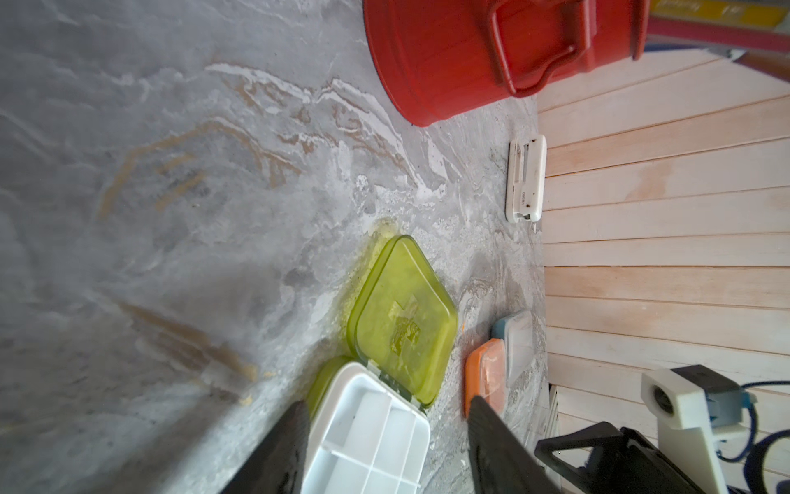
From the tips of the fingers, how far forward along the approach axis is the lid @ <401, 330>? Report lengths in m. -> roughly 0.071 metres
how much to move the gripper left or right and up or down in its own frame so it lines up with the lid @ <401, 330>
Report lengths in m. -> 0.009 metres right and 0.031 metres down
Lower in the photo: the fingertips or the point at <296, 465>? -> the point at <296, 465>
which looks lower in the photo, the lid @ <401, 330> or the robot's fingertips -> the robot's fingertips
